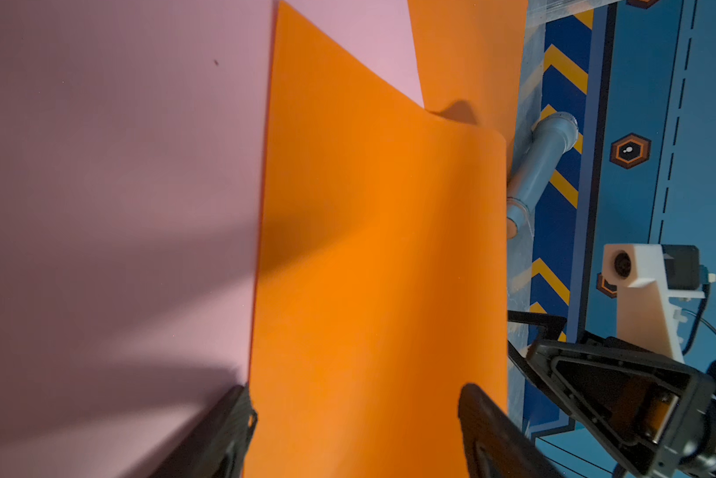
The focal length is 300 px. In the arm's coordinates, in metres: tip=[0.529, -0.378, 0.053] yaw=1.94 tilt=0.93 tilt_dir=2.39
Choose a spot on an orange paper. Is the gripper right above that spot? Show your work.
Orange paper: at (382, 302)
Where the gripper would land: (299, 368)
Gap right in the image ≈ 0.047 m
Gap up in the image ≈ 0.013 m
Image right, in the arm's axes = (cos(yaw), sin(yaw)) = (cos(1.94), sin(1.94)) = (-0.361, 0.933)
Image up, in the arm's axes = (-sin(yaw), cos(yaw)) = (-0.933, -0.361)
Move = gap right × image right + gap up × image up = 0.047 × (-0.361, 0.933) + 0.013 × (-0.933, -0.361) = (-0.029, 0.039) m
Goal = tip + move = (0.529, -0.378) + (-0.029, 0.039) = (0.500, -0.339) m
Distance to move = √((-0.029)² + 0.039²) = 0.049 m
Lined up (within 0.02 m)? 0.049 ≥ 0.02, so no
